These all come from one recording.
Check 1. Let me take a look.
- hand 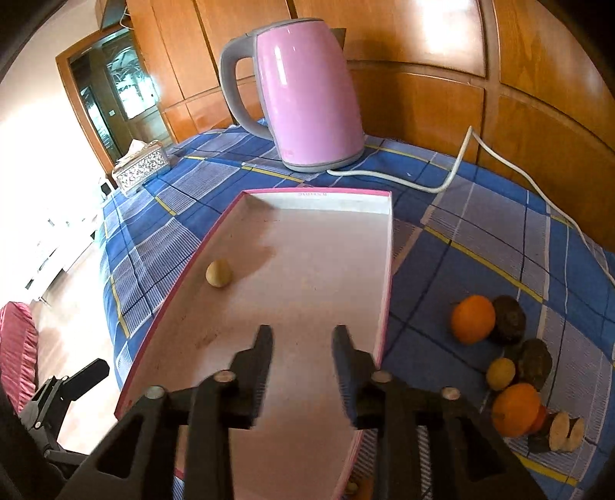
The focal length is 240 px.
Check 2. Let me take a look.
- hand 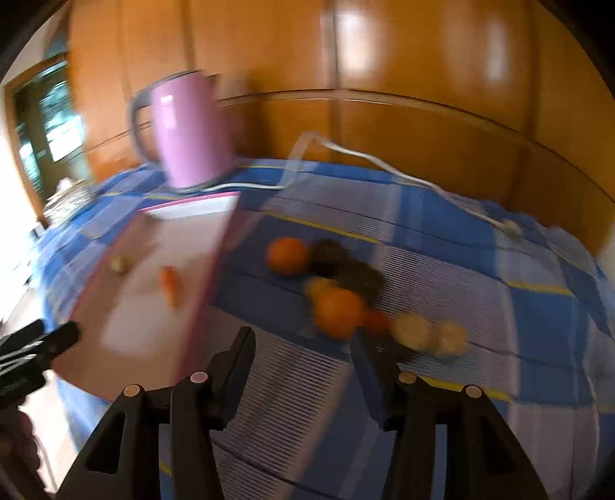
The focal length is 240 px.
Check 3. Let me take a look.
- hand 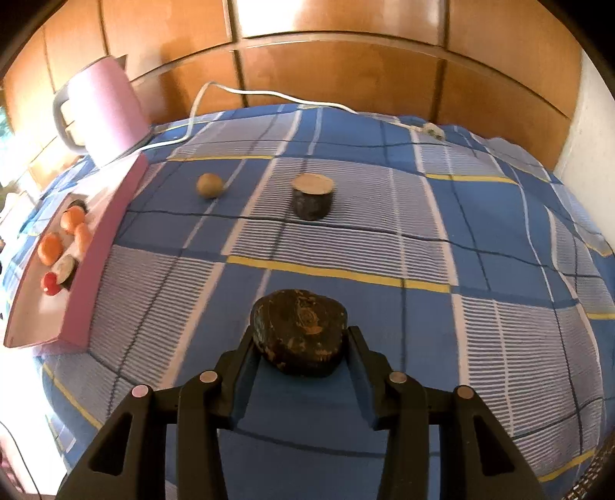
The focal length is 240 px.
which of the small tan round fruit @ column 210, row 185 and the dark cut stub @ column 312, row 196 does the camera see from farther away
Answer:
the small tan round fruit
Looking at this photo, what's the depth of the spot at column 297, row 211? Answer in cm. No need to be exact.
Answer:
approximately 19 cm
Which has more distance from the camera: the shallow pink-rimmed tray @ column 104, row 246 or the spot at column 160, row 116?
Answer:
the spot at column 160, row 116
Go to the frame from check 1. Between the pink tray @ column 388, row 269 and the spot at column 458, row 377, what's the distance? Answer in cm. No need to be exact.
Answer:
approximately 10 cm
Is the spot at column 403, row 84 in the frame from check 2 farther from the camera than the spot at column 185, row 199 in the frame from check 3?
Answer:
yes
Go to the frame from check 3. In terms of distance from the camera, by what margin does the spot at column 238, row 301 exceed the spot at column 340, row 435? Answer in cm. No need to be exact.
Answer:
approximately 5 cm
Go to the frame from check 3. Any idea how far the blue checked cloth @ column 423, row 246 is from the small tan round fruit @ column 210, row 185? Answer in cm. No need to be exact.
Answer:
approximately 19 cm
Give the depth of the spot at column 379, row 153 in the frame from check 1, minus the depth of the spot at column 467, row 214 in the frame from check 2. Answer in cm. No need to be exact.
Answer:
7 cm
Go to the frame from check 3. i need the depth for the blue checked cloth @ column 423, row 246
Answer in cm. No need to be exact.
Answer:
approximately 17 cm
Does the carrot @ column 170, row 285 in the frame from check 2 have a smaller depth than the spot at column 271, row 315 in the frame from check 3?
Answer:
no
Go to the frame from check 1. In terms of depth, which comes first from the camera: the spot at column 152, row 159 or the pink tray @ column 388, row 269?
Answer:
the pink tray @ column 388, row 269
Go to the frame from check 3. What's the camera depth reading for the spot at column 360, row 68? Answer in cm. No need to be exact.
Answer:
approximately 30 cm
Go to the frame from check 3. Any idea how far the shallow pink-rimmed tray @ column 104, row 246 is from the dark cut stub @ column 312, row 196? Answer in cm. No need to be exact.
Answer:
approximately 20 cm
